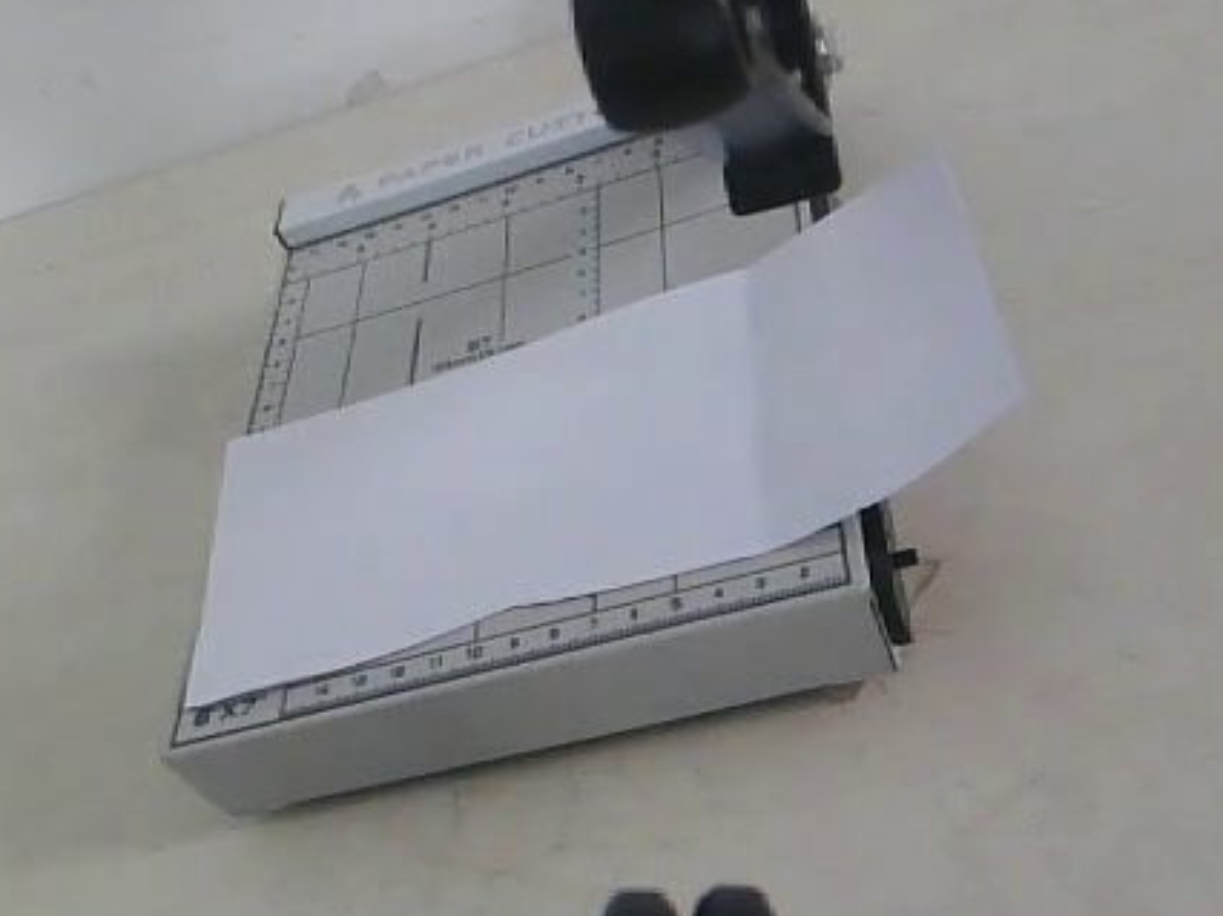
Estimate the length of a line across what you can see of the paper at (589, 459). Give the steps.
Actual size ~ 21.3 cm
Edges: (205, 616), (992, 296)
Size in pixels = sqrt((992 - 205)**2 + (616 - 296)**2) = 850 px
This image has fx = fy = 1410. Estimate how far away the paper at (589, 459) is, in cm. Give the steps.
Distance from the camera = focal length * actual size / size in pixels = 1410 * 21.3 / 850 = 35.3 cm
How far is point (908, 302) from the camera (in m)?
0.34
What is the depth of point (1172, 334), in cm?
37.2
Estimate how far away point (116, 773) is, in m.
0.40
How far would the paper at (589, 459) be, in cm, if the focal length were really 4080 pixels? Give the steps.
Distance from the camera = focal length * actual size / size in pixels = 4080 * 21.3 / 850 = 102.2 cm
